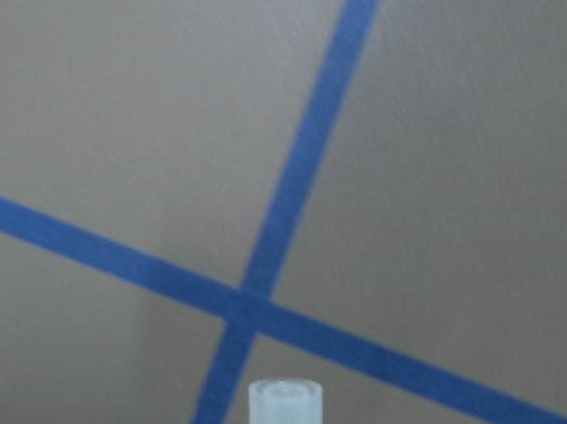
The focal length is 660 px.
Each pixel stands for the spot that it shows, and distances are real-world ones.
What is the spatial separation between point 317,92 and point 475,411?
10.9 centimetres

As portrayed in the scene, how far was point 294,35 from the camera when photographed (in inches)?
8.20

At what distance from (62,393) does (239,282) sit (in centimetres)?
6.5

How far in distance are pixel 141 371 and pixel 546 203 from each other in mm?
134

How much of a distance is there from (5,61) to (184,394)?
0.391 feet

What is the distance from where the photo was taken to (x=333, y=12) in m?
0.209

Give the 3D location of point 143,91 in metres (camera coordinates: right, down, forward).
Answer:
(-0.044, -0.038, 0.206)

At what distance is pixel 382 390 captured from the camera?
0.204 metres

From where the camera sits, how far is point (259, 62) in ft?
0.681

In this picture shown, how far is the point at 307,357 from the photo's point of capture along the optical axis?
20.4 centimetres

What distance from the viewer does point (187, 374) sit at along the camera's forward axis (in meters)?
0.202

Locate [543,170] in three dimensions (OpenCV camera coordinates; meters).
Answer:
(0.079, -0.013, 0.210)

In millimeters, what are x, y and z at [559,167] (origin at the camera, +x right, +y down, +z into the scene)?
(83, -13, 210)

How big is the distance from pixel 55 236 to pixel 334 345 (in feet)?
0.305

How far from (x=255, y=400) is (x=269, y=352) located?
4.2 centimetres

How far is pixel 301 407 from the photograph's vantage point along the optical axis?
0.157 meters

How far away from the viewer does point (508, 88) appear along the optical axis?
0.690 feet

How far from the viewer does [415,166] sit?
0.208 meters
